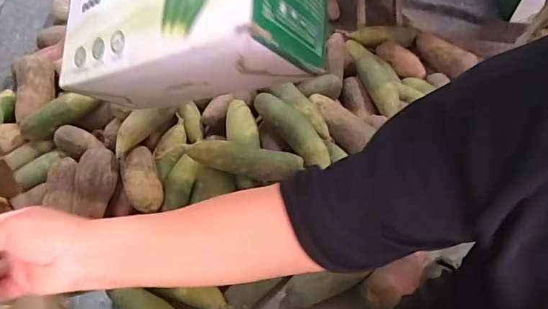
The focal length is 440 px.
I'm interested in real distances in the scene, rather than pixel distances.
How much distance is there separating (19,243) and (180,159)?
1.773 ft

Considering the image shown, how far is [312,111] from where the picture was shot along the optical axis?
87.3 centimetres

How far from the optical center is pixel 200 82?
1.795 ft

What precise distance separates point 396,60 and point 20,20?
1.096m

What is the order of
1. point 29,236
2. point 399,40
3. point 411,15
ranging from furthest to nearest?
1. point 411,15
2. point 399,40
3. point 29,236

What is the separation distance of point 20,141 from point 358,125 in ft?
2.338

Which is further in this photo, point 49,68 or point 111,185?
point 49,68

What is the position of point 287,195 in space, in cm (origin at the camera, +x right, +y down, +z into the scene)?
(1.0, 3.5, 37.5)

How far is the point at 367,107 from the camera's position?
0.961 meters

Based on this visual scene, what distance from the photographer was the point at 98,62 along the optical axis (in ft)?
1.833

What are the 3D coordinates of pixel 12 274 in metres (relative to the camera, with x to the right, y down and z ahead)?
(-0.225, 0.104, 0.361)

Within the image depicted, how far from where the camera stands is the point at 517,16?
1.342 m

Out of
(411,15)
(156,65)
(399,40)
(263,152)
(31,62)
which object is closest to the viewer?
(156,65)

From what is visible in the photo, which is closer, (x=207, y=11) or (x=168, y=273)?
(x=168, y=273)

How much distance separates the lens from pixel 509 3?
1.347 metres

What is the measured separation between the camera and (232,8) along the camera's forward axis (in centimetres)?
44.1

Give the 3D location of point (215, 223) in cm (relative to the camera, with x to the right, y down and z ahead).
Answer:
(-5.0, 5.8, 36.4)

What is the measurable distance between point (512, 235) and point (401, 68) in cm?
94.9

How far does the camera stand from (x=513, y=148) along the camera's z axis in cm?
21.7

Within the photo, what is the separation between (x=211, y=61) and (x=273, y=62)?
69 millimetres

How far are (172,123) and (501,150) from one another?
2.545ft

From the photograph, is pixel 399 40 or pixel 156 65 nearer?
pixel 156 65

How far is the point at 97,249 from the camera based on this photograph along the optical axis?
0.340 metres
